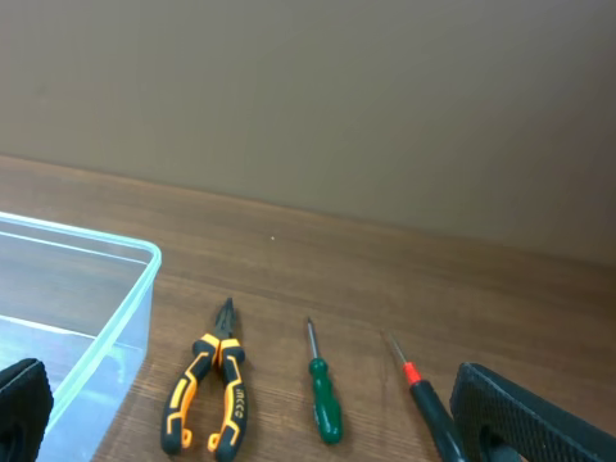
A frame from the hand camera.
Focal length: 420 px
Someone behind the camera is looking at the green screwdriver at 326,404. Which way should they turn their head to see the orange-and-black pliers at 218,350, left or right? left
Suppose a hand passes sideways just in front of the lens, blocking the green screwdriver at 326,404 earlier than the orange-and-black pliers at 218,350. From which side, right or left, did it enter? right
